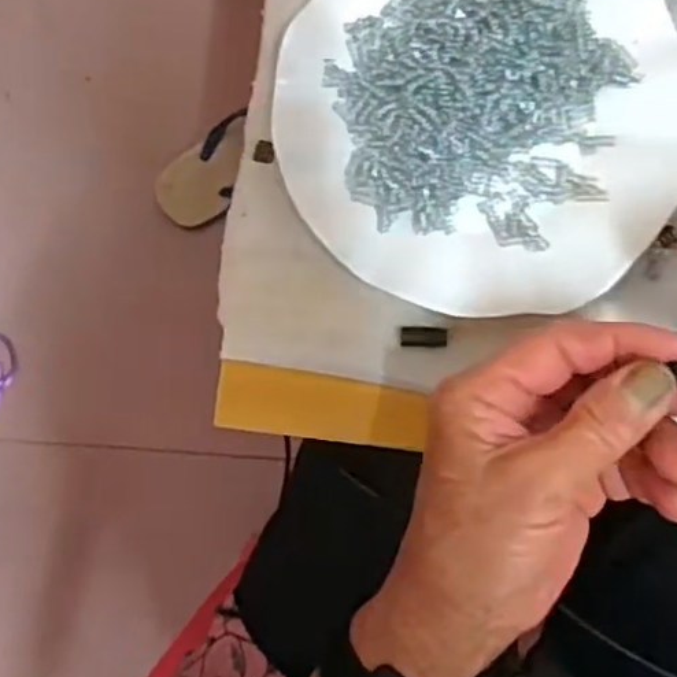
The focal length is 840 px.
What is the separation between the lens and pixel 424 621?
296 mm

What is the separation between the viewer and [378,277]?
0.369 m

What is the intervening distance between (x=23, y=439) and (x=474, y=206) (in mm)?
662

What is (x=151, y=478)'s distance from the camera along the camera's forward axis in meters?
0.903

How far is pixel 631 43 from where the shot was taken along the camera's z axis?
37.4cm

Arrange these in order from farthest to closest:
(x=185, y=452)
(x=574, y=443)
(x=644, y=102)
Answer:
(x=185, y=452) > (x=644, y=102) > (x=574, y=443)

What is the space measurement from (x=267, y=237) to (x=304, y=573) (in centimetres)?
17.2

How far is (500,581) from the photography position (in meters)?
0.287

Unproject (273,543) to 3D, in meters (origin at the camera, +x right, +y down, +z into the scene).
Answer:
(-0.035, 0.110, 0.459)

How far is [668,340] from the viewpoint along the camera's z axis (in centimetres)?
29.2

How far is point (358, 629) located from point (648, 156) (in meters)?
0.235

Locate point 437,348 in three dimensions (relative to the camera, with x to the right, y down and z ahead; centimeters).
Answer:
(4.5, 0.5, 38.0)

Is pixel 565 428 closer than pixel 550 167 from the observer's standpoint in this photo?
Yes

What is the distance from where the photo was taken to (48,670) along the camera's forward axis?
886mm

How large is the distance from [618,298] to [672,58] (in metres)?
0.109

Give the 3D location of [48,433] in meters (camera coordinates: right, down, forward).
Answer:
(-0.304, 0.099, 0.890)

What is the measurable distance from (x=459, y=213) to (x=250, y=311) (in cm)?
10.7

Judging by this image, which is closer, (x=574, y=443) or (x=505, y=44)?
(x=574, y=443)

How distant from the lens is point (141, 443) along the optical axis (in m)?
0.891

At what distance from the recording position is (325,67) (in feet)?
1.253

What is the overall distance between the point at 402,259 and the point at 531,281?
57 millimetres

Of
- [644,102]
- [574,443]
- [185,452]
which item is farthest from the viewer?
[185,452]

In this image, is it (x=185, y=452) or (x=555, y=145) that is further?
(x=185, y=452)
